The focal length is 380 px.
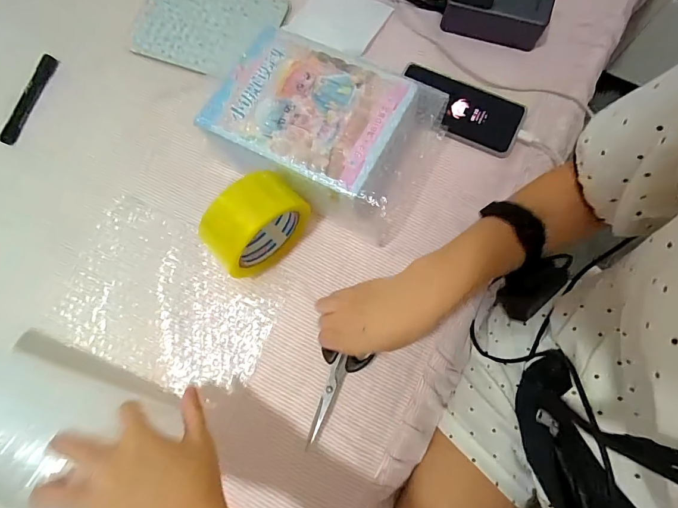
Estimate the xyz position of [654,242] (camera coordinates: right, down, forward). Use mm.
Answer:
(206, -8, 245)

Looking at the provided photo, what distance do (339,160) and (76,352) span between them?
0.36 m

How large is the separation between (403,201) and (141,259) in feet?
1.03

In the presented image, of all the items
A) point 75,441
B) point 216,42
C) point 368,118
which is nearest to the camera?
point 75,441

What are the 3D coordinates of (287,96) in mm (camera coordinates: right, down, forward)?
(-56, -173, 405)

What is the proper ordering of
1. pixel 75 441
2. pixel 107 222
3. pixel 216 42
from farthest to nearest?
pixel 216 42 > pixel 107 222 > pixel 75 441

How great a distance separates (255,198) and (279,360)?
18.0 centimetres

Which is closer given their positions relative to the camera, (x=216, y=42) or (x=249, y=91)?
(x=249, y=91)

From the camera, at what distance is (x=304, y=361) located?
415 mm

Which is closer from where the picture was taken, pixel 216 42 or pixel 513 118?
pixel 513 118

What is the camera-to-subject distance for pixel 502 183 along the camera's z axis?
1.517 ft

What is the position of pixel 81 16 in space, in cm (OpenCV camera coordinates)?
(-37.8, -35.0, 54.2)

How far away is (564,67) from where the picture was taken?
50.5 cm

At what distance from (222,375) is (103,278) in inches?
7.21

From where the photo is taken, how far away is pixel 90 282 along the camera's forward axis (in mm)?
442

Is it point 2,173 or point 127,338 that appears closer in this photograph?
point 127,338

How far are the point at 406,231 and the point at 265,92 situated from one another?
8.77 inches

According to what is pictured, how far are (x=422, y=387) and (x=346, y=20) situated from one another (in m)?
0.55

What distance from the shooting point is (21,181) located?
0.50 m

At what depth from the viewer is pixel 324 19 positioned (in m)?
0.58

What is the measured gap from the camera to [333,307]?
0.37m

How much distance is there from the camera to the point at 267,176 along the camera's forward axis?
0.38 metres

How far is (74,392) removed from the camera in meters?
0.37
